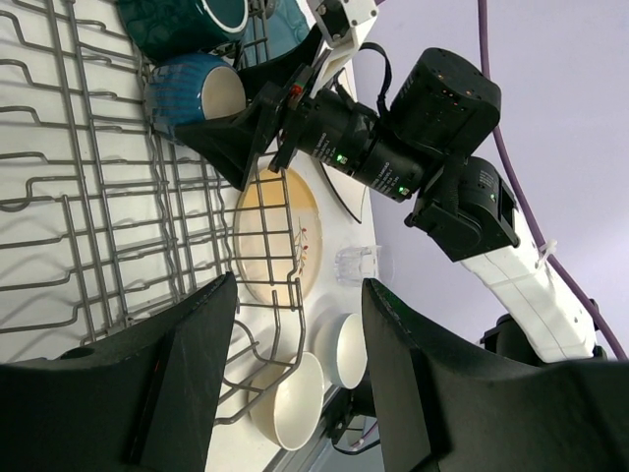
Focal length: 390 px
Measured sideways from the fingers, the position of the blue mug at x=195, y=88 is 9.9 cm to the left.
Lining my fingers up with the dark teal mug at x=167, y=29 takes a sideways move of 12.9 cm to the left.
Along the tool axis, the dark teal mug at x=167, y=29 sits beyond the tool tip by 28.1 cm.
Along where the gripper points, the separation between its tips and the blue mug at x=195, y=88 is 22.7 cm.
